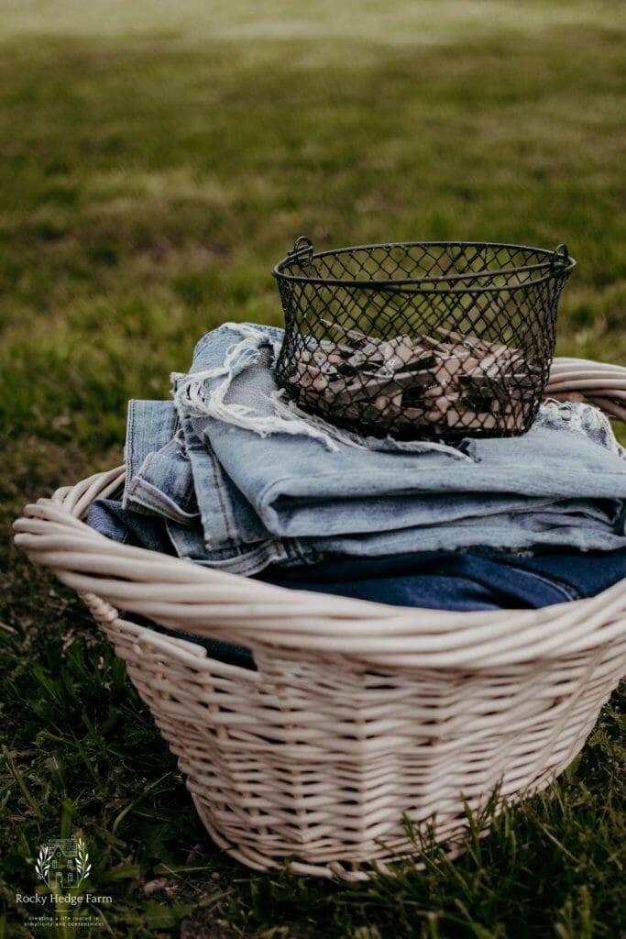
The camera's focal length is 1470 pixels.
1. Is the camera more than 200 cm away from the wire basket rim? (Y/N)
N
2. How far is the wire basket rim near (441,281) from the spot at pixel (93,787), in centimeters? Number only.
54
3. Compare the depth of the black wire basket near (420,336) and the spot at pixel (15,617). Which is farther?
spot at pixel (15,617)
